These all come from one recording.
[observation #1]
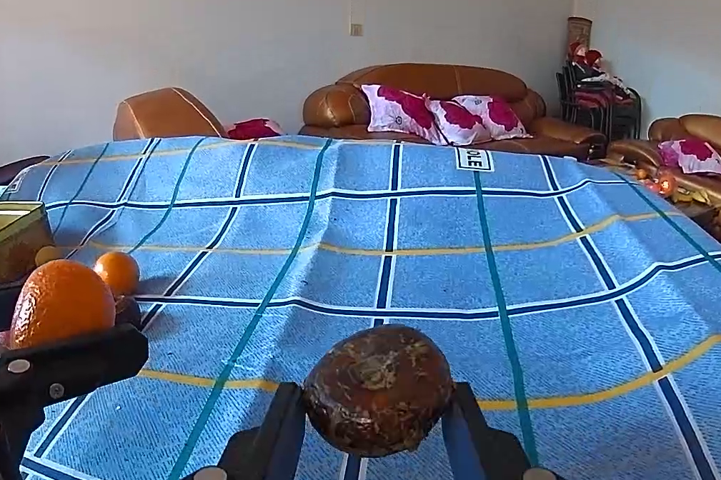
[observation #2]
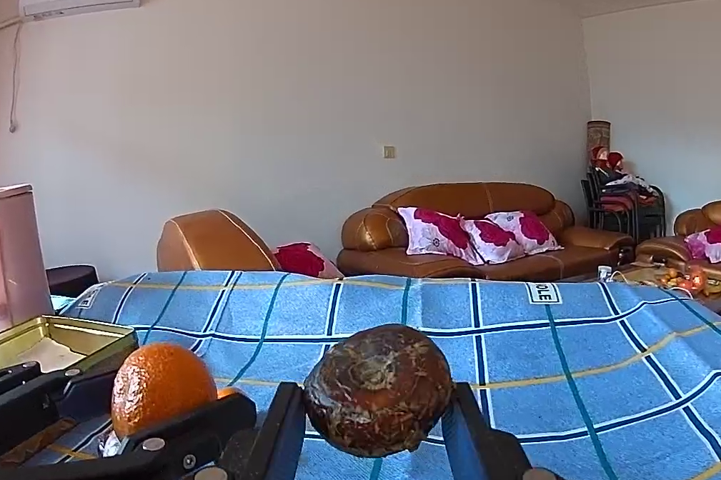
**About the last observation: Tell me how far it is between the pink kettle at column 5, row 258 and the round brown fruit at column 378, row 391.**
Looks like 61.9 centimetres.

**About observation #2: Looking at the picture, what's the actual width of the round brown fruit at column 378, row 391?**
It's about 3.8 centimetres across.

